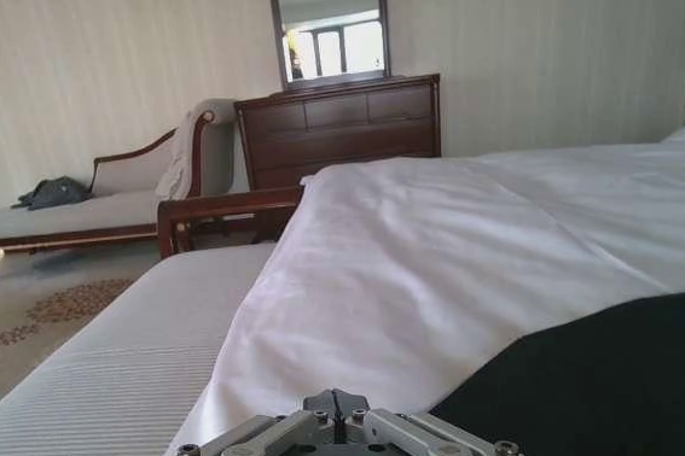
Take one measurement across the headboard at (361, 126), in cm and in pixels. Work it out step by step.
True size ≈ 112.9 cm
Opposite edges: (244, 146), (439, 114)
Apparent size = √((439 − 244)² + (146 − 114)²) = 198 px
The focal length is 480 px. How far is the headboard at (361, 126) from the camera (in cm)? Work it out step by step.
Depth = focal length × true size / apparent size = 480 × 112.9 / 198 = 273.7 cm
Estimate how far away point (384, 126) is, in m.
2.709
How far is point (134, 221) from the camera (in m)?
2.827
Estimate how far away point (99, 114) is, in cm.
328.8
